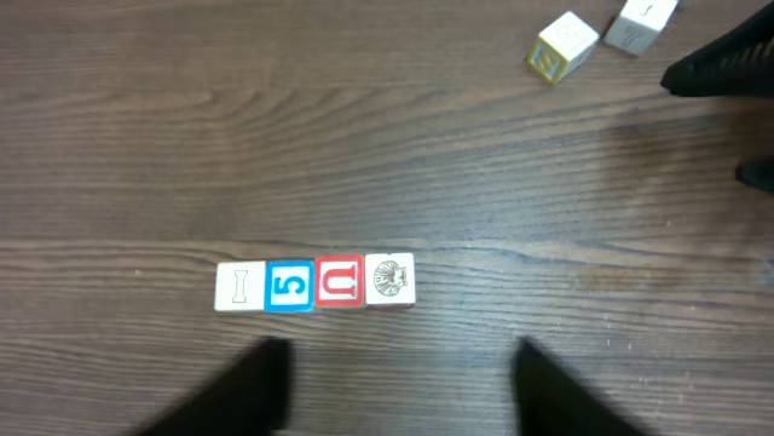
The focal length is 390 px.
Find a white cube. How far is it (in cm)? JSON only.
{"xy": [391, 291], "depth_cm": 23.2}
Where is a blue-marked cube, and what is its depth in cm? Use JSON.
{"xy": [288, 273], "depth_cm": 23.8}
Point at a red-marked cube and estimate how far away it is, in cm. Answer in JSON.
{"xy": [340, 292], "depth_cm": 23.3}
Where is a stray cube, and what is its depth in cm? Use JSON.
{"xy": [565, 42], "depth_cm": 27.1}
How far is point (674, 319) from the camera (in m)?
0.248
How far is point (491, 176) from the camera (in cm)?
28.0
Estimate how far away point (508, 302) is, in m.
0.256
